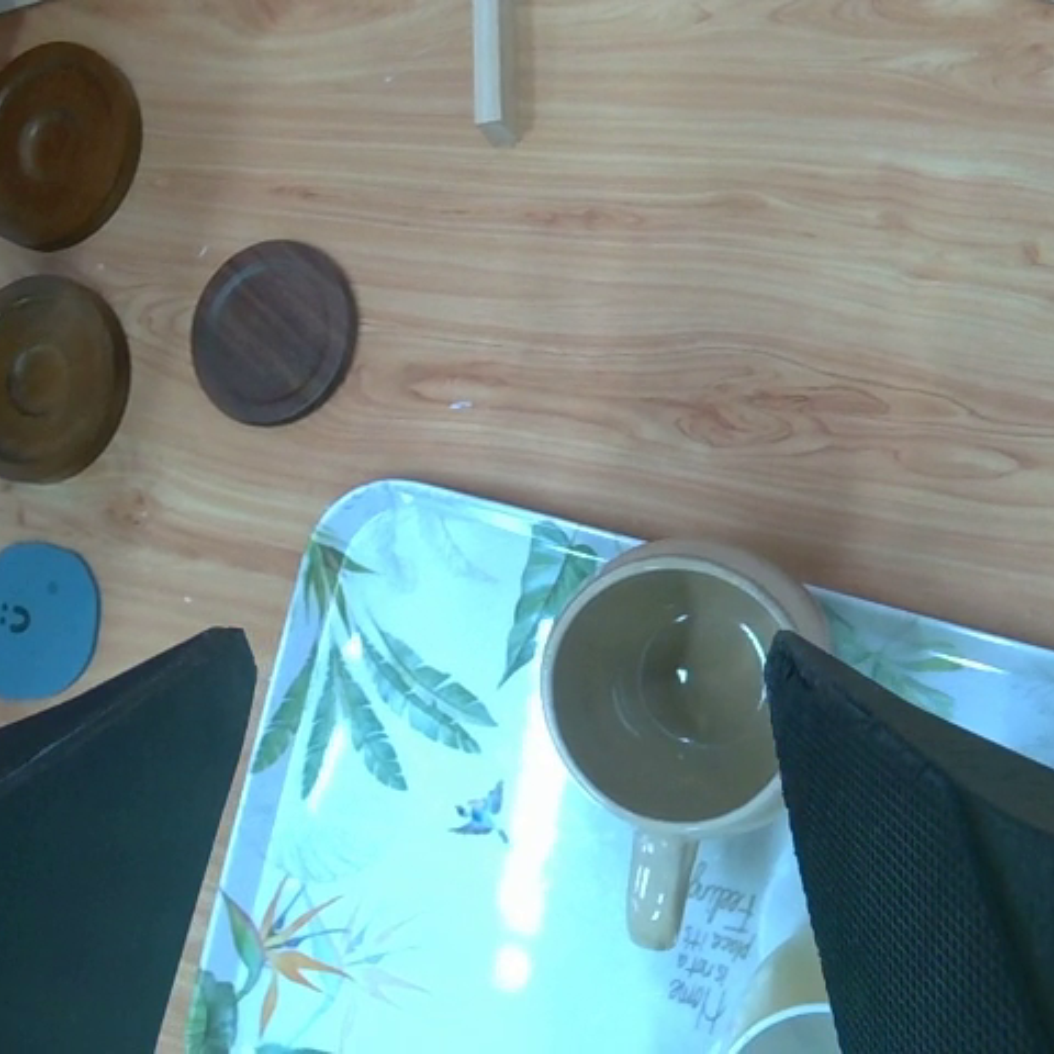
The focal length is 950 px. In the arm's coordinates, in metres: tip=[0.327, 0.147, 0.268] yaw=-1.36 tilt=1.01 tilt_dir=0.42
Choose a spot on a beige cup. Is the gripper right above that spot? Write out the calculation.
Beige cup: pixel (657, 646)
Where the gripper would land: (693, 636)
Offset right in the image: about -0.013 m
Offset up in the image: about -0.003 m
Image right, in the arm's axes = (cos(yaw), sin(yaw)) = (cos(-1.36), sin(-1.36)) = (0.209, -0.978)
Image up, in the arm's axes = (-sin(yaw), cos(yaw)) = (0.978, 0.209)
Move = offset right * image right + offset up * image up = -0.013 * (0.209, -0.978) + (-0.003) * (0.978, 0.209) = (-0.006, 0.012) m
New position = tip + move = (0.327, 0.147) + (-0.006, 0.012) = (0.321, 0.159) m
Length of the move = sqrt((-0.006)^2 + 0.012^2) = 0.013 m
Lined up (within 0.02 m)? 0.013 < 0.02, so yes
